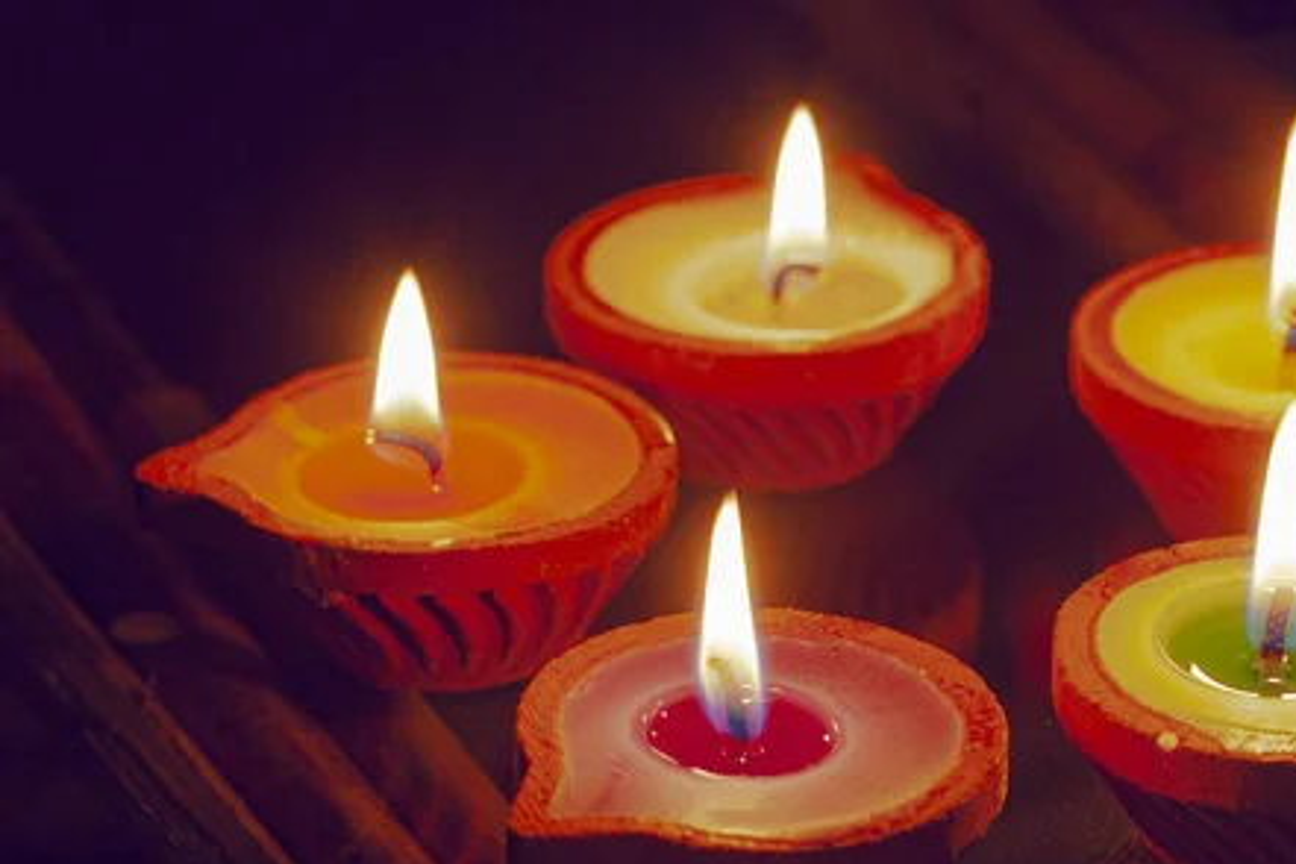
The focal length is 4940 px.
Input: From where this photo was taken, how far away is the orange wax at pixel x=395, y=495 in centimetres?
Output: 68.5 cm
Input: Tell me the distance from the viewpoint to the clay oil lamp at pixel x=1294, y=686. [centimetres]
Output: 64.2 cm
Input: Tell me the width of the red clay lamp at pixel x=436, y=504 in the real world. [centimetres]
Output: 7.3 cm
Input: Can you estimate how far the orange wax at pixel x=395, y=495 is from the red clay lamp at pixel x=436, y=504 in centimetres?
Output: 0.6 cm
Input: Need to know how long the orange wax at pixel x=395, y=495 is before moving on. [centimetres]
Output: 6.2 cm
